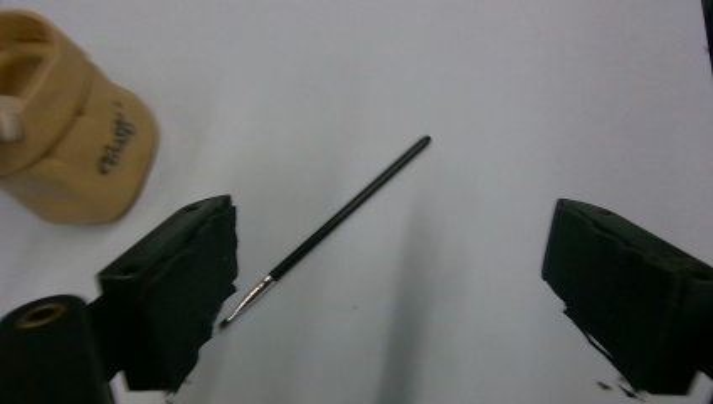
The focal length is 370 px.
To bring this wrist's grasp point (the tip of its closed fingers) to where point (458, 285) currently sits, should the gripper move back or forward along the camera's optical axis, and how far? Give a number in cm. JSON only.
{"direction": "forward", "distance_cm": 6.6}

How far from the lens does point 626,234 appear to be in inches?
2.83

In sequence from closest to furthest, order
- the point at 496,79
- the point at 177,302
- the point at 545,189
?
the point at 177,302 < the point at 545,189 < the point at 496,79

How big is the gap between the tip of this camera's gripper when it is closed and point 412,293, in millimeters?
79

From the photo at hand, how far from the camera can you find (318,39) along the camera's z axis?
0.241 meters

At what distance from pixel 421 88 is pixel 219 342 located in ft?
0.590

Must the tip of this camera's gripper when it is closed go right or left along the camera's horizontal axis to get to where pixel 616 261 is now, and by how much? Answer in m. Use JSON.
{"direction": "right", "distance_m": 0.041}

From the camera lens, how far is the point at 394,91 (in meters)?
0.222

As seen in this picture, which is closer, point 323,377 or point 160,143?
point 323,377

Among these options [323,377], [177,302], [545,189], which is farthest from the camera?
[545,189]

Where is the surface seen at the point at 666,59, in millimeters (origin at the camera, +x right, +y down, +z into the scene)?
(182, -83, 212)

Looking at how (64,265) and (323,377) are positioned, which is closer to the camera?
(323,377)

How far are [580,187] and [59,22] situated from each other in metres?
0.375

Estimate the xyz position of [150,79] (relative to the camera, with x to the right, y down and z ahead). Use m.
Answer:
(-0.139, -0.083, 0.245)

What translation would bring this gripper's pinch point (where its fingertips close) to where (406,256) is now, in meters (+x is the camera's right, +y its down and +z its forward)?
(0.016, 0.020, 0.073)

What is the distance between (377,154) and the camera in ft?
0.684

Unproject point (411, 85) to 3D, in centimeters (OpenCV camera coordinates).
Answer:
(3.3, -7.1, 22.2)

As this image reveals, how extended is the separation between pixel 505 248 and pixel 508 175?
0.040m

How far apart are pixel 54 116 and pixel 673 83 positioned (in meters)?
0.317

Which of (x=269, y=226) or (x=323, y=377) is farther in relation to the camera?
(x=269, y=226)

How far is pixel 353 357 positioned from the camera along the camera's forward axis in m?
0.173

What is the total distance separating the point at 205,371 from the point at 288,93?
0.162 meters

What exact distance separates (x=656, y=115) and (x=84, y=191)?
0.306m

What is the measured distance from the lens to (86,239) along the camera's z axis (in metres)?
0.209

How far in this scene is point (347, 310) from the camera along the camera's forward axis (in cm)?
18.1

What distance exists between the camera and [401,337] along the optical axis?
6.85 inches

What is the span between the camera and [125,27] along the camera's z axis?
0.264 metres
